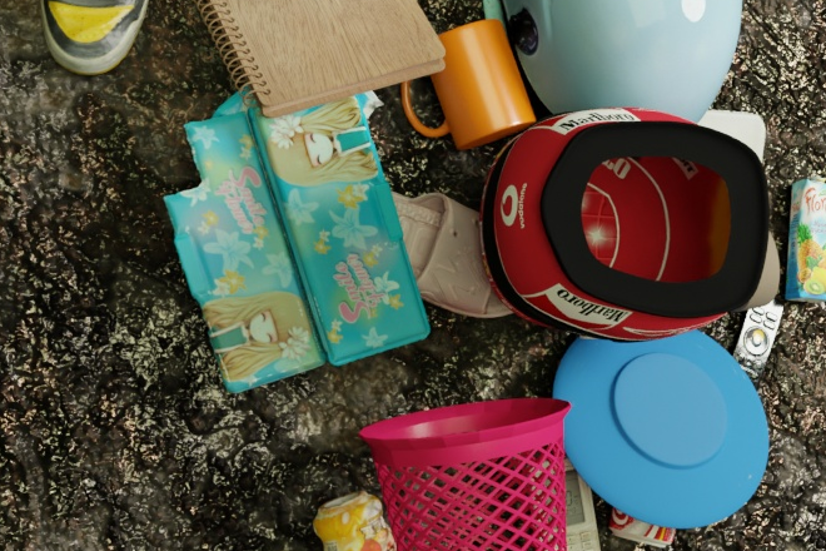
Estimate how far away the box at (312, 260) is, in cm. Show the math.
Edge pixels: (245, 91), (324, 364)
Actual size ≈ 23.8 cm
Size in pixels = √((324 − 245)² + (364 − 91)²) = 284 px
Focal length ≈ 1150 px
Depth = focal length × actual size ÷ size in pixels = 1150 × 23.8 ÷ 284 = 96.4 cm
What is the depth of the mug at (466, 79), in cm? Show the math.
Edge pixels: (403, 110), (518, 68)
Actual size ≈ 11.2 cm
Size in pixels = √((518 − 403)² + (110 − 68)²) = 122 px
Depth = focal length × actual size ÷ size in pixels = 1150 × 11.2 ÷ 122 = 105.6 cm
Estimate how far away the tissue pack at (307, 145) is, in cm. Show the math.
Edge pixels: (214, 114), (366, 119)
Actual size ≈ 13.2 cm
Size in pixels = √((366 − 214)² + (119 − 114)²) = 152 px
Depth = focal length × actual size ÷ size in pixels = 1150 × 13.2 ÷ 152 = 99.9 cm
